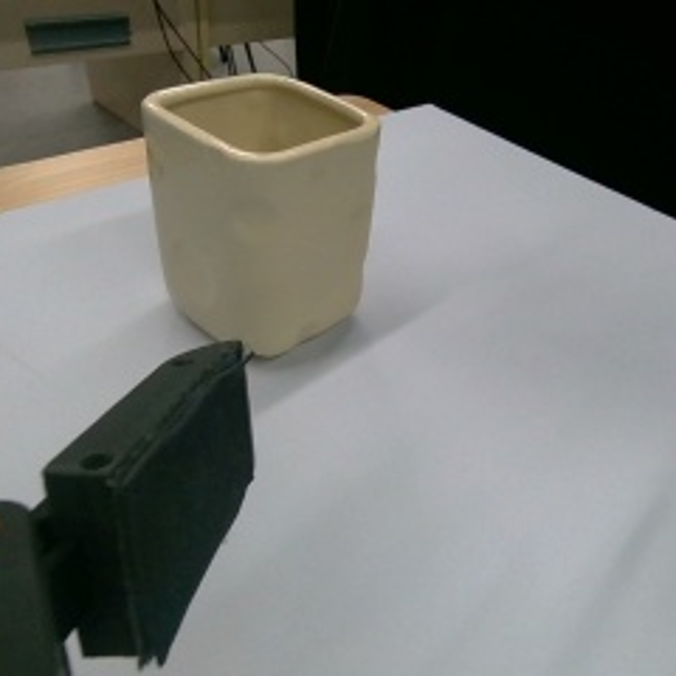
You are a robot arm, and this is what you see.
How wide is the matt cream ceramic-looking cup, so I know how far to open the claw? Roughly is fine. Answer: About 97 millimetres
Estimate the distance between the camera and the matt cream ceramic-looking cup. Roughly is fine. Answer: About 261 millimetres
